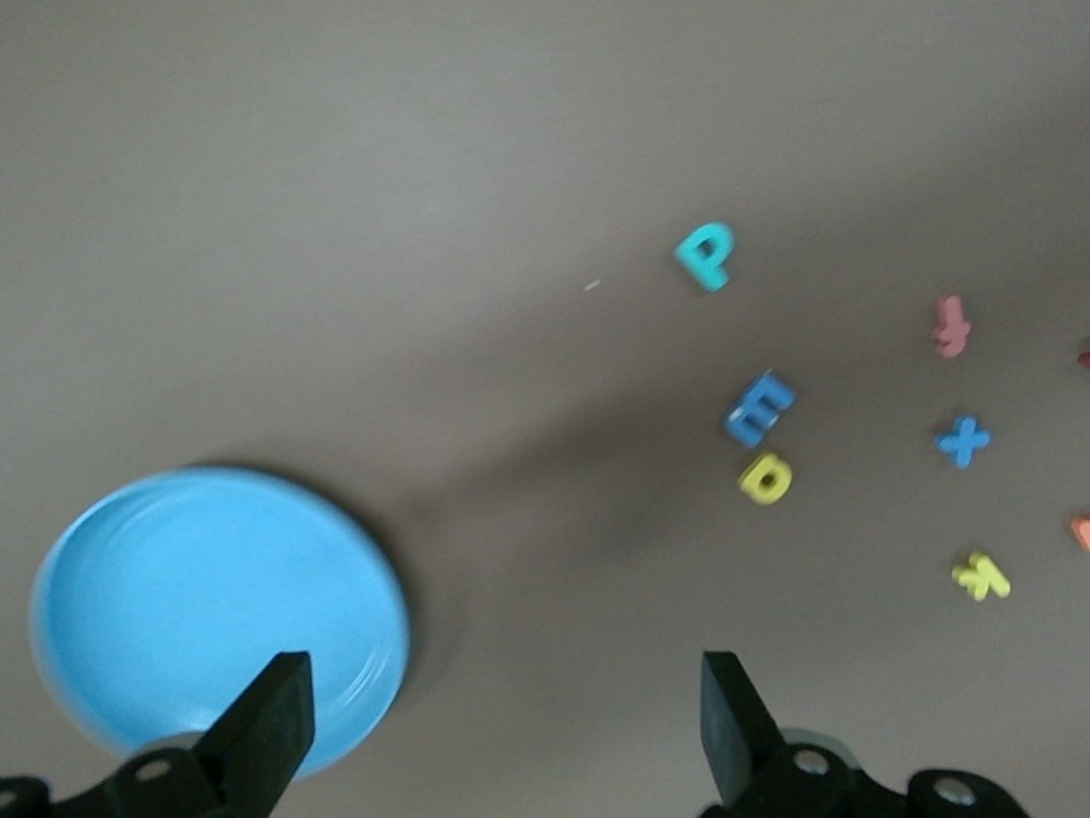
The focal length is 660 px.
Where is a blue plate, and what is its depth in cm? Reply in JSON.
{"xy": [201, 571], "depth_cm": 37.0}
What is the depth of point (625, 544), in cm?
39.0
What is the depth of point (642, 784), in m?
0.436
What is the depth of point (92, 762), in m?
0.407
